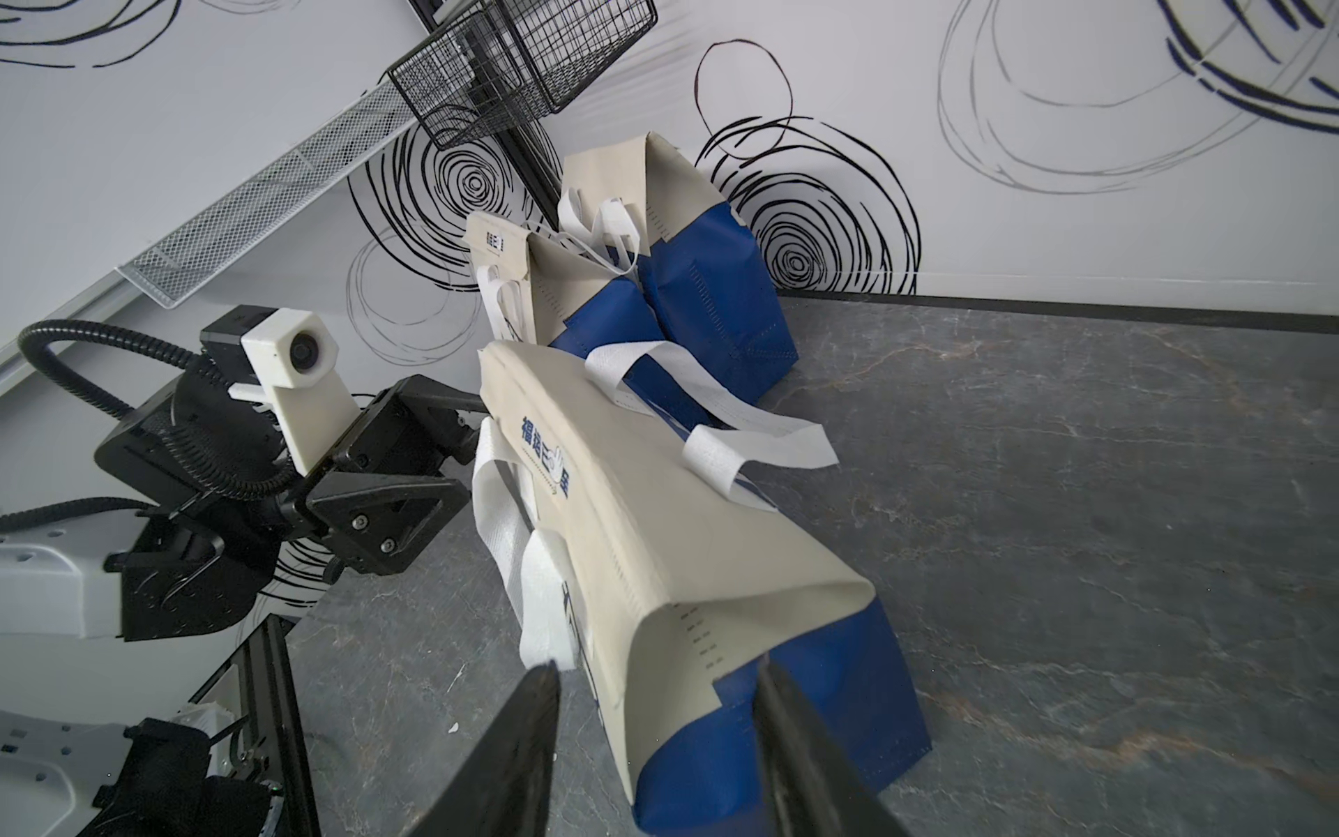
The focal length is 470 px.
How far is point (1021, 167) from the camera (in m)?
0.391
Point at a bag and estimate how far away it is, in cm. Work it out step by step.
Location: (704, 274)
Endpoints: (583, 152), (792, 365)
Apparent size = sqrt((792 - 583)^2 + (365 - 152)^2) = 298 px
Actual size ≈ 28.3 cm
Depth = focal length * actual size / apparent size = 470 * 28.3 / 298 = 44.6 cm
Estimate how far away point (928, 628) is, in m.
0.309
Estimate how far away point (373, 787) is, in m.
0.428
